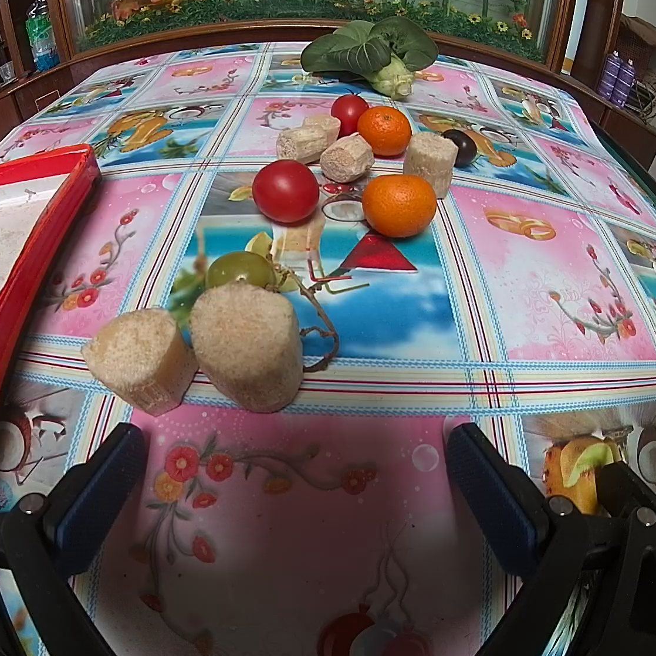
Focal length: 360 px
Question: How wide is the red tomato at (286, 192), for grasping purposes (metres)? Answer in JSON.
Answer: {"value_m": 0.030}

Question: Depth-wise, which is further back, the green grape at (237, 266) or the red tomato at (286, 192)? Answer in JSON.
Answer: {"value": "red tomato"}

